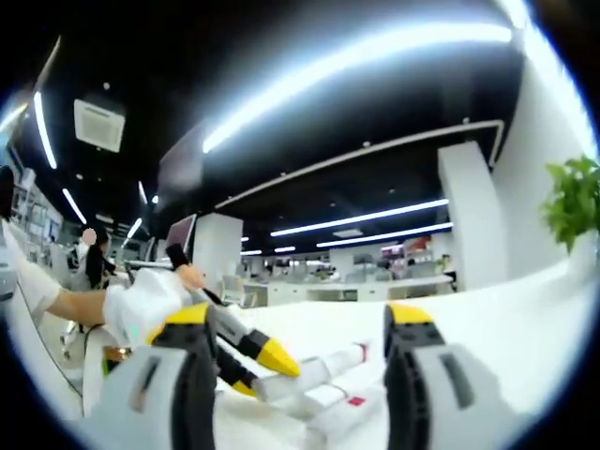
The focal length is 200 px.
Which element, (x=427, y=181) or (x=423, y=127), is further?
(x=427, y=181)

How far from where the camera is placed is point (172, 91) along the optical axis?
5.141 feet

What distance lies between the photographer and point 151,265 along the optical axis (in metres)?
0.600

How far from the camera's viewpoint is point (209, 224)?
4.680 meters

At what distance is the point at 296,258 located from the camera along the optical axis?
543.9 cm

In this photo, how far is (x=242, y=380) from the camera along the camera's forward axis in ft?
0.501

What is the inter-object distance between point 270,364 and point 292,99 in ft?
8.004

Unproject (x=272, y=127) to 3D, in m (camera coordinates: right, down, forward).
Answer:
(-0.363, -1.301, 2.432)

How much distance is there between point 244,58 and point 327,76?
2.955ft

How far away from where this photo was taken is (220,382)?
185mm

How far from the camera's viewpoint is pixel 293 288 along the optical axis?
9.119 feet

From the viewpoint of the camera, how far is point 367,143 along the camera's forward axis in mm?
2475

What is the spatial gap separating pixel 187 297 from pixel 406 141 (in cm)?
291.1

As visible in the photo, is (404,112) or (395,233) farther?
(395,233)

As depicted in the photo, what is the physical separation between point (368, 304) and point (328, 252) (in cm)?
467.1

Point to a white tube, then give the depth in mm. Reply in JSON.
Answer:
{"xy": [309, 371], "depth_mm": 169}

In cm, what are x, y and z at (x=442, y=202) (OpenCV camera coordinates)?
(347.9, -46.8, 378.5)

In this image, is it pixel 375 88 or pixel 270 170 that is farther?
pixel 270 170
